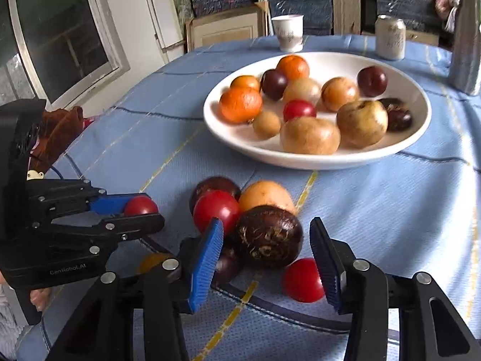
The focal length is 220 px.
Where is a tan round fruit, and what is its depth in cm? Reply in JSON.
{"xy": [264, 191], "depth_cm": 14.4}
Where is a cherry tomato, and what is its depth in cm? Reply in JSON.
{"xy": [302, 282], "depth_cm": 10.5}
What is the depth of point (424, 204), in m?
0.140
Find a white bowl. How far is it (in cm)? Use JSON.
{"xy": [326, 65], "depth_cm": 30.5}
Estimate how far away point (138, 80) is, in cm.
119.5
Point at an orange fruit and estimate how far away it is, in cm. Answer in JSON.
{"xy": [240, 104], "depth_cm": 21.4}
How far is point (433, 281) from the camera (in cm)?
5.3
